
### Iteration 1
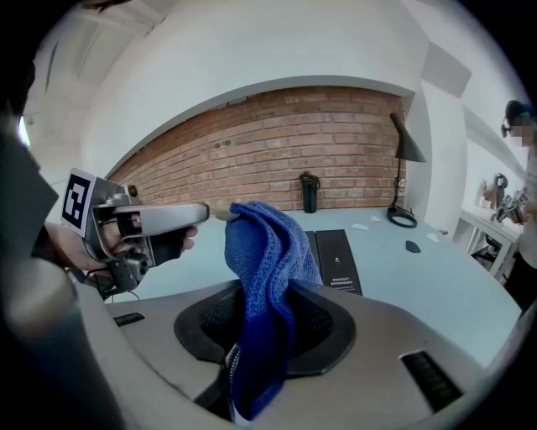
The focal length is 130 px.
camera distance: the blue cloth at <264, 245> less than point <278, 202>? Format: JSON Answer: {"answer": true}
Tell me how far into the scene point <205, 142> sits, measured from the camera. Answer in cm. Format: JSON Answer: {"answer_cm": 70.4}
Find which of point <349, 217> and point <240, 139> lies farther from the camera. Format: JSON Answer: {"answer": "point <240, 139>"}

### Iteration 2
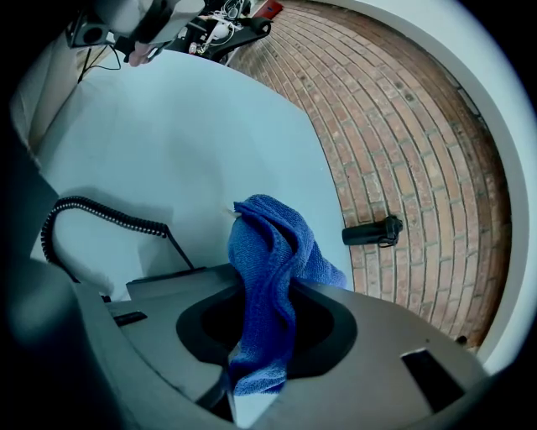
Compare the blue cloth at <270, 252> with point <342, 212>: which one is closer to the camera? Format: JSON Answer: {"answer": "blue cloth at <270, 252>"}
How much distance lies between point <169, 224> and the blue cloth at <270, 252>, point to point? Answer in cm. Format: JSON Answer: {"answer_cm": 12.7}
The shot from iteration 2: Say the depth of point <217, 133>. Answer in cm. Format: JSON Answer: {"answer_cm": 19.8}
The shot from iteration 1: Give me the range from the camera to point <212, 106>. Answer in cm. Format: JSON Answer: {"answer_cm": 55.0}

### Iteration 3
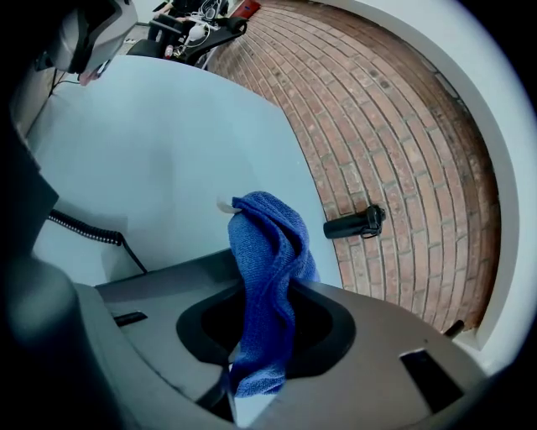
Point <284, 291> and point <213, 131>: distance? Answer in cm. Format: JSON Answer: {"answer_cm": 30.3}

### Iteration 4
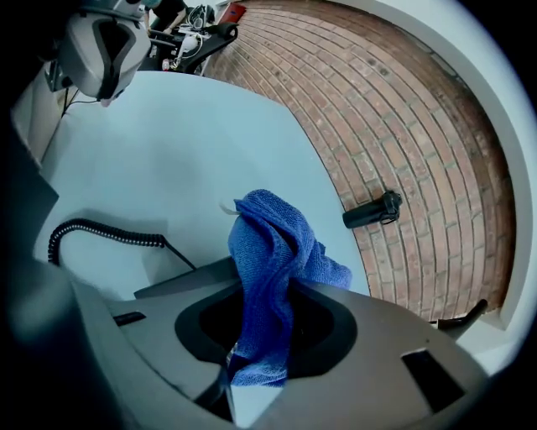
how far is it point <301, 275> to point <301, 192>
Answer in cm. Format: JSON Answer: {"answer_cm": 26.9}
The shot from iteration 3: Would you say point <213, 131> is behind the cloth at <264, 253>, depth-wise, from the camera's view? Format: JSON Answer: {"answer": true}
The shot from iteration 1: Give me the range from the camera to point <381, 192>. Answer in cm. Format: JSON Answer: {"answer_cm": 59.2}
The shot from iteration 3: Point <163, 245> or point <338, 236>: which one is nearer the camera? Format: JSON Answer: {"answer": "point <163, 245>"}
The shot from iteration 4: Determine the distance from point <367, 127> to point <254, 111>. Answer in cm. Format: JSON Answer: {"answer_cm": 41.1}
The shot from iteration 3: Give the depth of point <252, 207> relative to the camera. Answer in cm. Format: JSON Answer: {"answer_cm": 10.3}
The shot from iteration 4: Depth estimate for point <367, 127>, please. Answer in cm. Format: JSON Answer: {"answer_cm": 34.3}
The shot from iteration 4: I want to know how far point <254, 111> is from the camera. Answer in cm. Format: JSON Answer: {"answer_cm": 34.6}
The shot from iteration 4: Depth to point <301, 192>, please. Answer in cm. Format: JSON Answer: {"answer_cm": 33.2}
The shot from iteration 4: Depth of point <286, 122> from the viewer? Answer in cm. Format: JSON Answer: {"answer_cm": 45.2}
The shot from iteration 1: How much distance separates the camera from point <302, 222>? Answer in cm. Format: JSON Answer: {"answer_cm": 58.1}
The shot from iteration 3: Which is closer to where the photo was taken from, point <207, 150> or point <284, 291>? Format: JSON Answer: {"answer": "point <284, 291>"}
